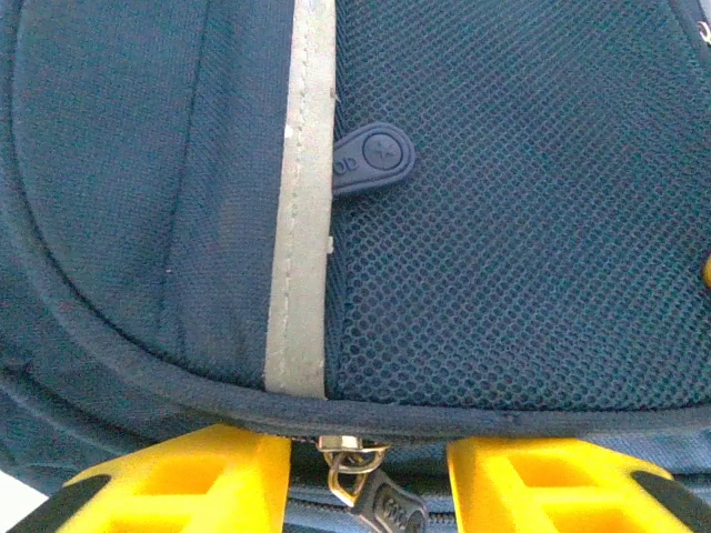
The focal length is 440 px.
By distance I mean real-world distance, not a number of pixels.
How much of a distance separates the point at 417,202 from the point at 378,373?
0.036 m

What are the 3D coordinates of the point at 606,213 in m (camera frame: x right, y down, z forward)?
(0.058, -0.013, 0.103)

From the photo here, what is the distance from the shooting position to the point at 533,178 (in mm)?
100

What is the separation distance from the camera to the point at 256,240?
0.080 meters

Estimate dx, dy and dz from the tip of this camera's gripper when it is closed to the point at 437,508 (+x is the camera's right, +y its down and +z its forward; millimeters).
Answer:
(15, 17, 0)

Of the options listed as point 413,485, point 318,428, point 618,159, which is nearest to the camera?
point 318,428

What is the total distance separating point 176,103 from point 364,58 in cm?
4.3

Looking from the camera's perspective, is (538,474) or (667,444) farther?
(667,444)

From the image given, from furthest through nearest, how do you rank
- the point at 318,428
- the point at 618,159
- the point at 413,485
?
the point at 618,159
the point at 413,485
the point at 318,428

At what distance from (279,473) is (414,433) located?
0.029m

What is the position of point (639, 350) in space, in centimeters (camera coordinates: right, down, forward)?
(5.7, 1.7, 8.8)

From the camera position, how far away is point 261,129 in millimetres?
86

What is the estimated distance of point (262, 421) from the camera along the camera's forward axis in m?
0.069

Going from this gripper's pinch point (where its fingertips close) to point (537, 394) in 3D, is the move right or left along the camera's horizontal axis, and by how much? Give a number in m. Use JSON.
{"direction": "right", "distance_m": 0.030}

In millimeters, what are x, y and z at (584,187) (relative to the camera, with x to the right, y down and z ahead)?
(54, -19, 104)

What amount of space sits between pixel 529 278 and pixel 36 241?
0.310ft

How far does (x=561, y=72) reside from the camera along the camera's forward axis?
0.375ft

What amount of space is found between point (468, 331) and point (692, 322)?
53 millimetres

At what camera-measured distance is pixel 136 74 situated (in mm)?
94

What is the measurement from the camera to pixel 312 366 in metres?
0.074

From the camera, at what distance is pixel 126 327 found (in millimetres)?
77

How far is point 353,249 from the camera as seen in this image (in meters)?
0.083

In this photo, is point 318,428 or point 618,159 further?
point 618,159

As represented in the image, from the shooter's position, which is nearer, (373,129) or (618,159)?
(373,129)

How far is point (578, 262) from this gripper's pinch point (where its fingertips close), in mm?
59

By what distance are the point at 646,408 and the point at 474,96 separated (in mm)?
76

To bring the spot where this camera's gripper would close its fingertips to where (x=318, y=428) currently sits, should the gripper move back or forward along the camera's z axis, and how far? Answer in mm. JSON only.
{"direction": "back", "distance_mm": 24}
